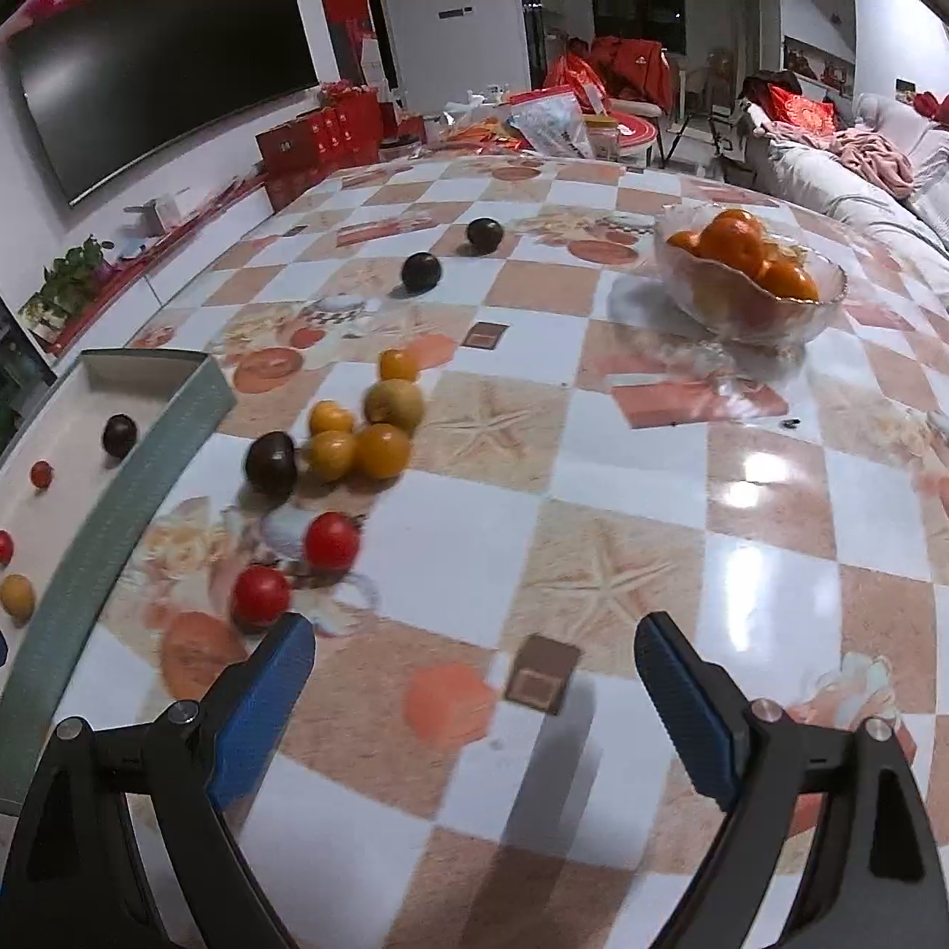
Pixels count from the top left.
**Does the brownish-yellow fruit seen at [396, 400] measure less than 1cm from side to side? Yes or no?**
no

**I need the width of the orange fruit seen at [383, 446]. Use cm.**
2.2

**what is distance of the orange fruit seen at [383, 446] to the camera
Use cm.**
17.6

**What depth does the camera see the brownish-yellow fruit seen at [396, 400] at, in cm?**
18.5

